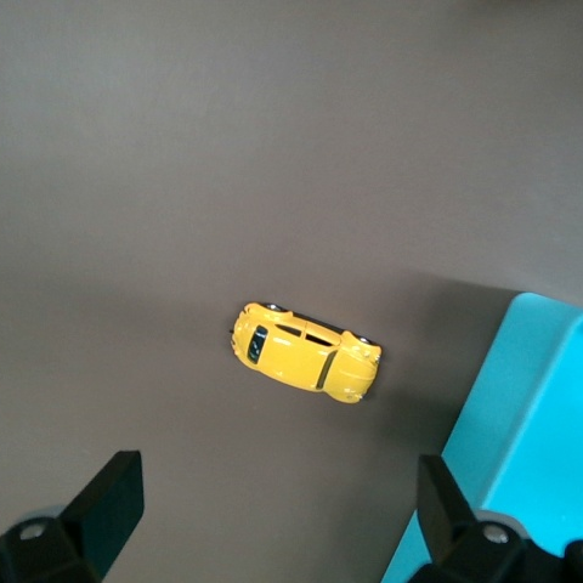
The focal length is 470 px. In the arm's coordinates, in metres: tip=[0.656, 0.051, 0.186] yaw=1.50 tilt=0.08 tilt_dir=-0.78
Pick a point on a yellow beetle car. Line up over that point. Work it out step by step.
Yellow beetle car: pixel (305, 352)
Going straight down, the gripper lands at: (308, 340)
Offset right in the image: about -0.002 m
Offset up in the image: about -0.008 m
Image right, in the arm's axes = (cos(yaw), sin(yaw)) = (cos(1.50), sin(1.50)) = (0.071, 0.997)
Image up, in the arm's axes = (-sin(yaw), cos(yaw)) = (-0.997, 0.071)
Move = offset right * image right + offset up * image up = -0.002 * (0.071, 0.997) + (-0.008) * (-0.997, 0.071) = (0.008, -0.003) m
Goal = tip + move = (0.656, 0.051) + (0.008, -0.003) = (0.664, 0.048) m
Length of the move = sqrt(0.008^2 + (-0.003)^2) = 0.009 m
Already lined up (within 0.02 m)? 0.009 < 0.02, so yes
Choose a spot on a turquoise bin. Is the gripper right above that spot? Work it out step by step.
Turquoise bin: pixel (575, 440)
Going straight down, the gripper lands at: (308, 340)
Offset right in the image: about 0.200 m
Offset up in the image: about -0.086 m
Image right, in the arm's axes = (cos(yaw), sin(yaw)) = (cos(1.50), sin(1.50)) = (0.071, 0.997)
Image up, in the arm's axes = (-sin(yaw), cos(yaw)) = (-0.997, 0.071)
Move = offset right * image right + offset up * image up = 0.200 * (0.071, 0.997) + (-0.086) * (-0.997, 0.071) = (0.100, 0.193) m
Goal = tip + move = (0.656, 0.051) + (0.100, 0.193) = (0.756, 0.244) m
Length of the move = sqrt(0.100^2 + 0.193^2) = 0.217 m
Lined up (within 0.02 m)? 0.217 >= 0.02, so no
